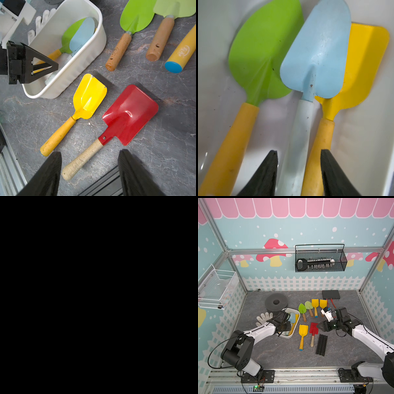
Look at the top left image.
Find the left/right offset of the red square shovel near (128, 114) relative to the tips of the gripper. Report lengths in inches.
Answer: For the red square shovel near (128, 114): 2.8 in right.
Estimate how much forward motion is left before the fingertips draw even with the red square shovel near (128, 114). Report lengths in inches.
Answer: Approximately 4.6 in.
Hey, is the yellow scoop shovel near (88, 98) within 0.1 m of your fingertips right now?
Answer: nope
